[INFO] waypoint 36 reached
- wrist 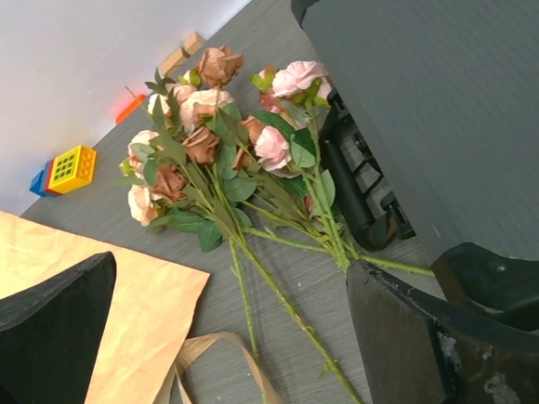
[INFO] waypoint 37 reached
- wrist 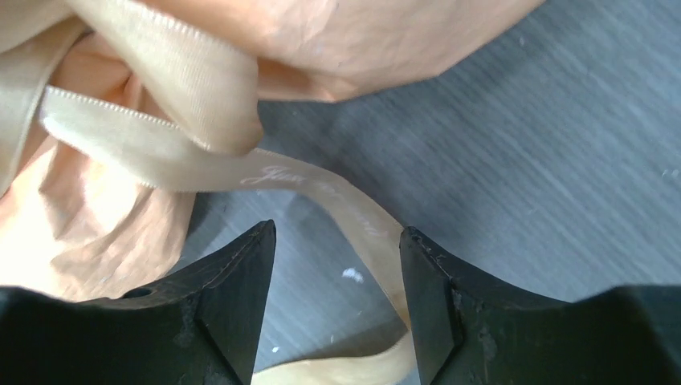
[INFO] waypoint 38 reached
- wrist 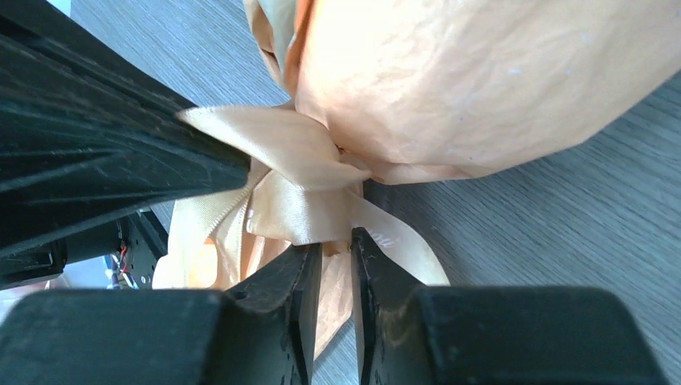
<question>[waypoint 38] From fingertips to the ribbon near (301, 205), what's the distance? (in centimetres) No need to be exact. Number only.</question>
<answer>4</answer>
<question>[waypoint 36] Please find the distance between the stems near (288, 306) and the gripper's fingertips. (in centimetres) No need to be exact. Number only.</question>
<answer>25</answer>
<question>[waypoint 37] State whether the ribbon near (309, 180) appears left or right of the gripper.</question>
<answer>left</answer>
